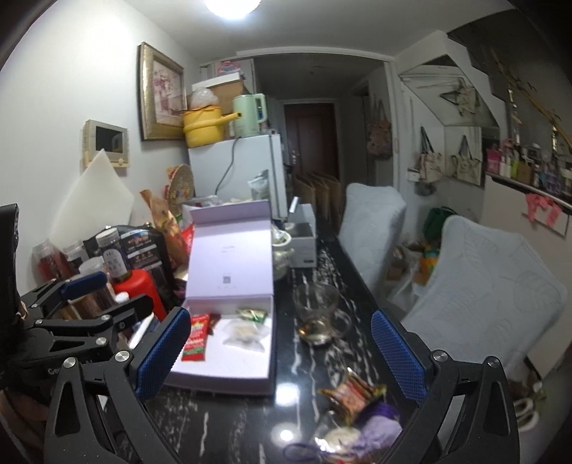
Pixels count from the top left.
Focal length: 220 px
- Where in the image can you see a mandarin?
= no mandarin in this image
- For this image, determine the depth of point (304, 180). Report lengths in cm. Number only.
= 150.4
